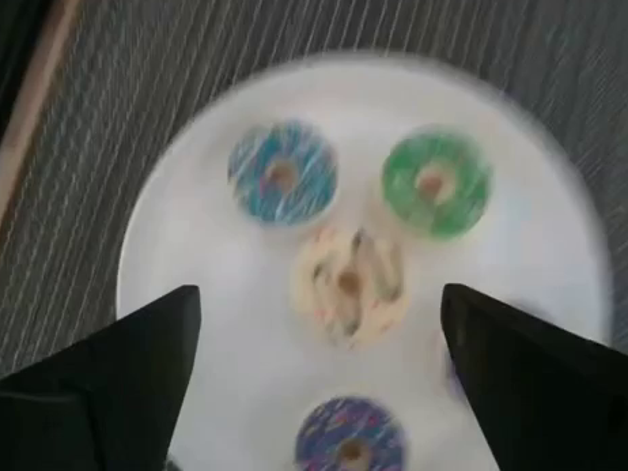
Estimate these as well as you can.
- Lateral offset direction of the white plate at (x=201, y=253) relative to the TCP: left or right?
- It's left for the white plate at (x=201, y=253).
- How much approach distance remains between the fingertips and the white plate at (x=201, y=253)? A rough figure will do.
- 3 inches from the fingertips.
